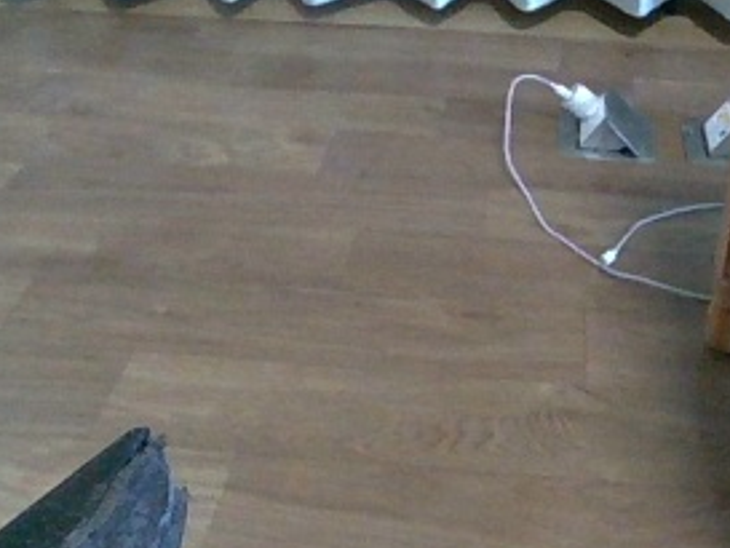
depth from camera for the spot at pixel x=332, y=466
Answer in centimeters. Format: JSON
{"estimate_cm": 88.4}
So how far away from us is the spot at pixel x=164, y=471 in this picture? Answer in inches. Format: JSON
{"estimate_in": 4.1}
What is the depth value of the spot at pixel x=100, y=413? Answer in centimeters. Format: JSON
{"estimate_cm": 95.6}
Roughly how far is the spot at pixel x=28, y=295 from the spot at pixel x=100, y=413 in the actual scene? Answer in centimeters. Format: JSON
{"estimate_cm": 20.9}
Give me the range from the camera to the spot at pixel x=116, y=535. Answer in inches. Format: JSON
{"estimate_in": 3.5}
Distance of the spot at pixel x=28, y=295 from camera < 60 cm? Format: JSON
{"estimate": false}
